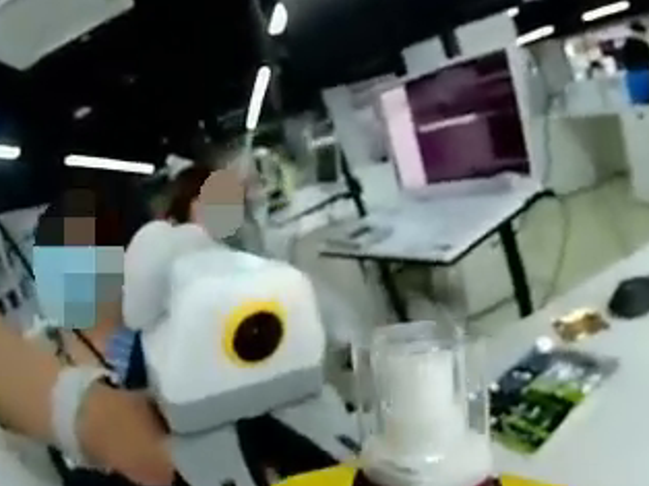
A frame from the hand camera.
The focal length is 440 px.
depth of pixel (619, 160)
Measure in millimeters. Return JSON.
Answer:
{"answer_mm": 3010}
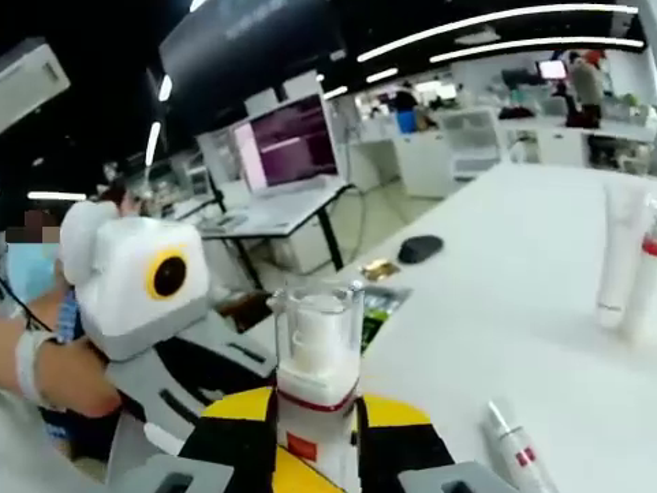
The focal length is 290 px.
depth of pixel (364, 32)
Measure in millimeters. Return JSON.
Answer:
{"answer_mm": 3536}
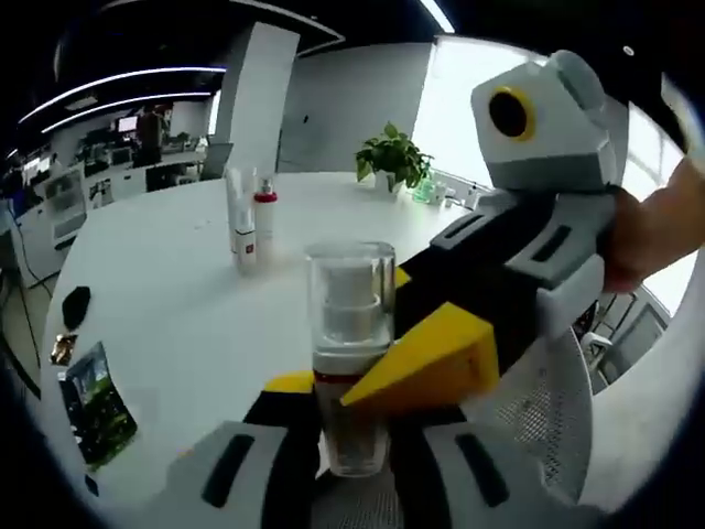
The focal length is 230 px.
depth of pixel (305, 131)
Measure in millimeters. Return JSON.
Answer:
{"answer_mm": 3027}
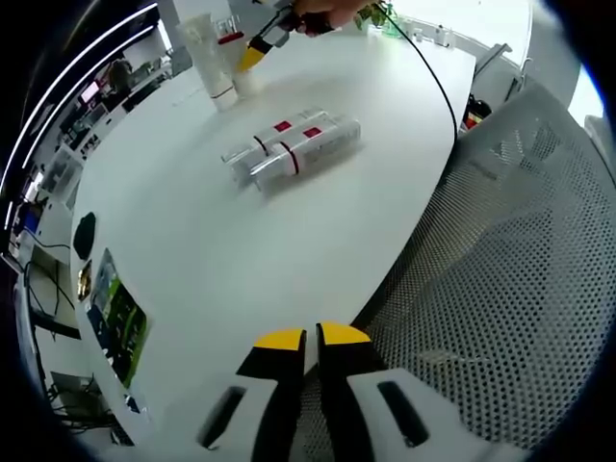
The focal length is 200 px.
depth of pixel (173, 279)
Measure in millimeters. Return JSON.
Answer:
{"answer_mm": 159}
